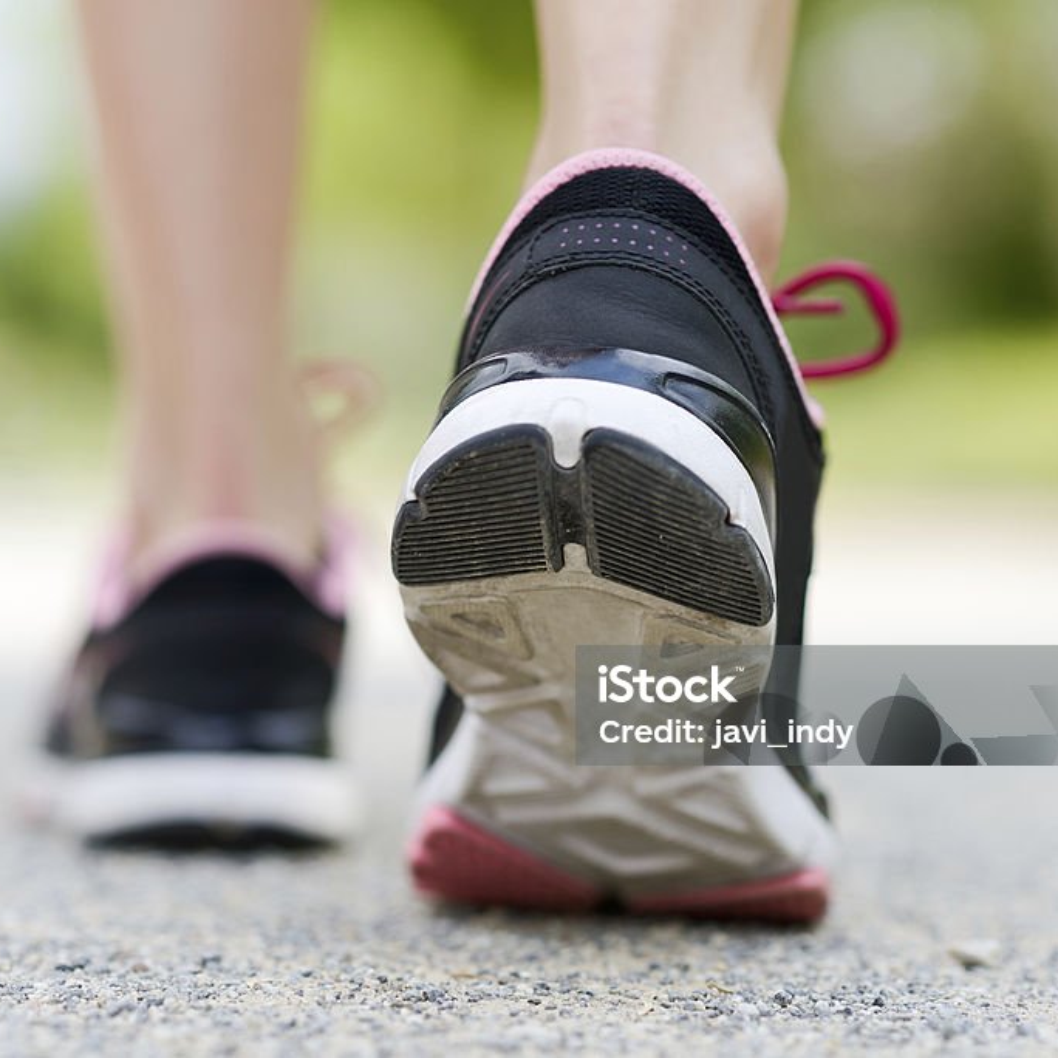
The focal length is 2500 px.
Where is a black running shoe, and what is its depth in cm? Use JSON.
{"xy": [608, 543], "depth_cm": 46.2}
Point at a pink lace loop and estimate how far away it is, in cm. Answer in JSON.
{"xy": [836, 307], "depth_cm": 57.3}
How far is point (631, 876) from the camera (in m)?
0.540
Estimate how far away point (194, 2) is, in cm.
64.4
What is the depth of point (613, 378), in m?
0.465
